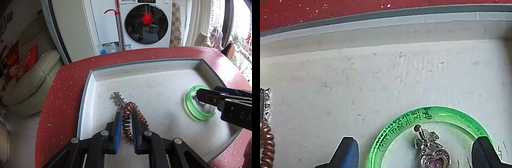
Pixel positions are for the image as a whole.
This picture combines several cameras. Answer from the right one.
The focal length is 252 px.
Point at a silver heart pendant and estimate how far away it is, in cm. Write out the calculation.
Location: (435, 160)
Edge pixels: (419, 158), (441, 144)
Apparent size = sqrt((441 - 419)^2 + (158 - 144)^2) = 26 px
True size ≈ 1.6 cm
Distance from the camera = focal length * true size / apparent size = 252 * 1.6 / 26 = 15.5 cm
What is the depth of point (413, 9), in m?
0.19
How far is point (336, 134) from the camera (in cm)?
17.4
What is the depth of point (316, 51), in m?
0.23
